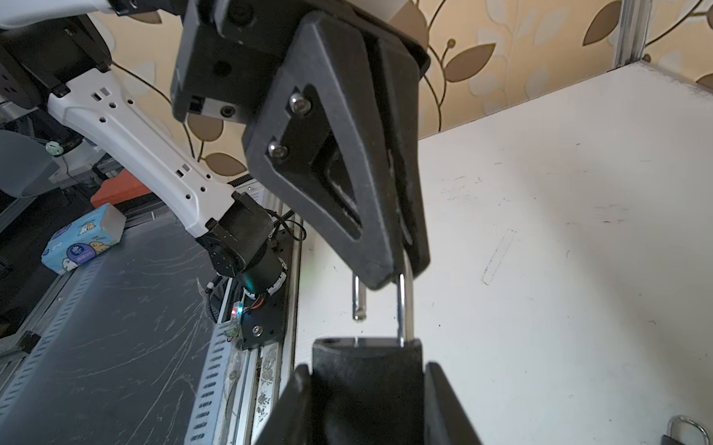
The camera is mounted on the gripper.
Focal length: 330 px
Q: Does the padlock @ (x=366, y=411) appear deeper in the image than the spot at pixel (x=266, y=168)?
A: No
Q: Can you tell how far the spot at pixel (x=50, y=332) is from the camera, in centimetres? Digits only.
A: 64.3
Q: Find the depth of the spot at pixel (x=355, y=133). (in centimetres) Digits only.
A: 9.8
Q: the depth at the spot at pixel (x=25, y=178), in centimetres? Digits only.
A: 163.4
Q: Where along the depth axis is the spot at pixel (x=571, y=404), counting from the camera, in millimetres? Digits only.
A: 306
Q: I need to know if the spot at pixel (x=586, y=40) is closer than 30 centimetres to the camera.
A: No
